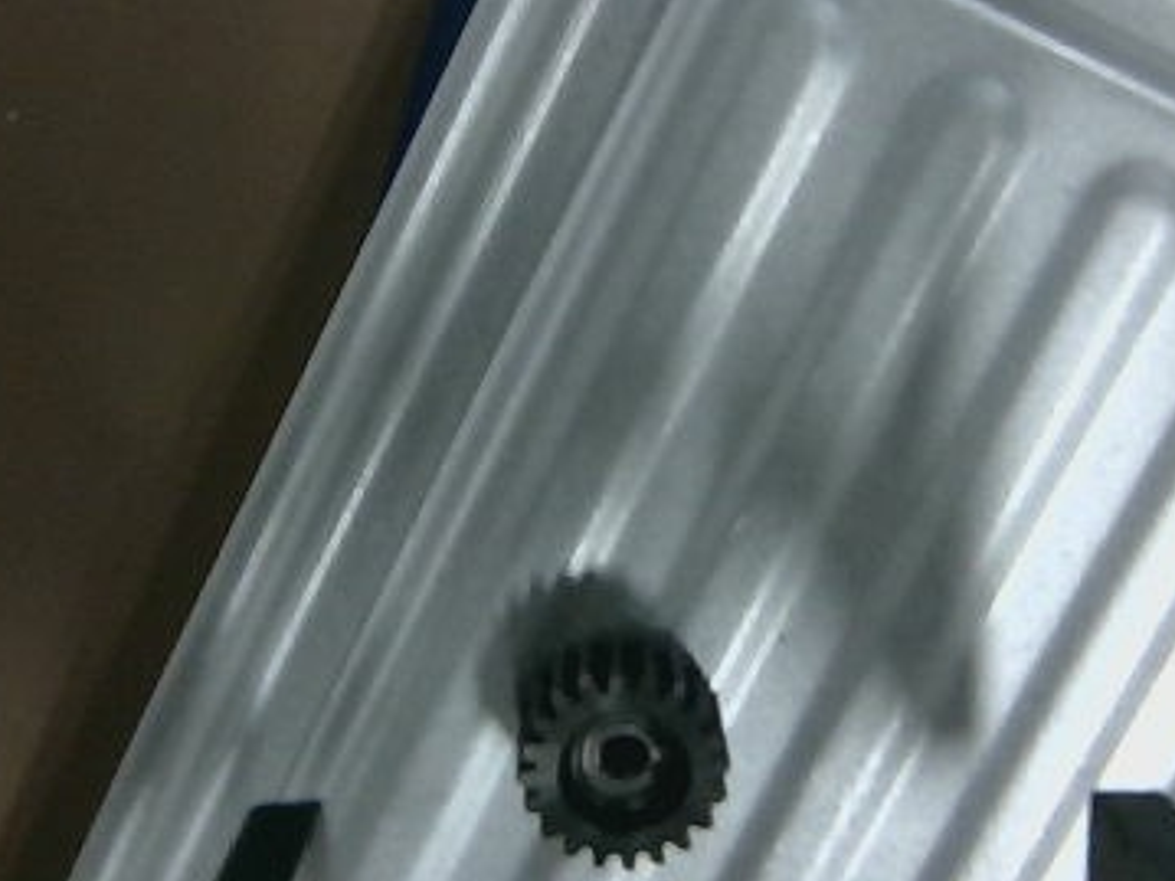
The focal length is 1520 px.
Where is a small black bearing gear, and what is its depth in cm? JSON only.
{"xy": [623, 748], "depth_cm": 16.3}
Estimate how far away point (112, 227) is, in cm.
16.1
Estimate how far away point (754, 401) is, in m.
0.162
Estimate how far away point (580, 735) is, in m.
0.160
